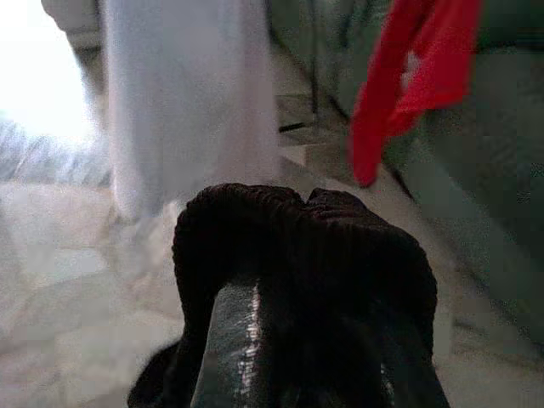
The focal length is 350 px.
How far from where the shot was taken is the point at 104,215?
2.992ft

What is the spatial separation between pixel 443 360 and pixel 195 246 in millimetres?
899

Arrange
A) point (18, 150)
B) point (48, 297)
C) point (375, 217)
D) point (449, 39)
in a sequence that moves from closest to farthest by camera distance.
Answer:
1. point (375, 217)
2. point (449, 39)
3. point (48, 297)
4. point (18, 150)

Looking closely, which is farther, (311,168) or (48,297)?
(311,168)

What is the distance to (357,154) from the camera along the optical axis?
0.710m

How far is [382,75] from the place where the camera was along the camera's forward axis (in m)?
0.566

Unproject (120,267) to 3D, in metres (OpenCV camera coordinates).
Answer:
(-0.375, 0.151, 0.832)

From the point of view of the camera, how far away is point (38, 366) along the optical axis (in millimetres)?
663

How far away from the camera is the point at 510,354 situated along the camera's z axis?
81.3 centimetres

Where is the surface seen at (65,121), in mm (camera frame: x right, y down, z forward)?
(-681, -274, 1108)

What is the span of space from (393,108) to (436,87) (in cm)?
12.7

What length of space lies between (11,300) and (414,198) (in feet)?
3.251

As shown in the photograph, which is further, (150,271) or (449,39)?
(150,271)

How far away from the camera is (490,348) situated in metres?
0.816

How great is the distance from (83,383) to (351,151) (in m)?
0.692

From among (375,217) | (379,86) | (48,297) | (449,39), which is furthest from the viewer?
(48,297)

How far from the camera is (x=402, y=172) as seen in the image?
0.922 m

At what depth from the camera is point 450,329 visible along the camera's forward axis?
0.827 m

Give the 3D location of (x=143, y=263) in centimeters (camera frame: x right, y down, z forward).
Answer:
(-32.3, 14.3, 84.4)

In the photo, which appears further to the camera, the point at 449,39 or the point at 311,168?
the point at 311,168

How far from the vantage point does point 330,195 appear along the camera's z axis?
0.075m

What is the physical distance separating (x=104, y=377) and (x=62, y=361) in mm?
93

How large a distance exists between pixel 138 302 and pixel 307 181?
577mm
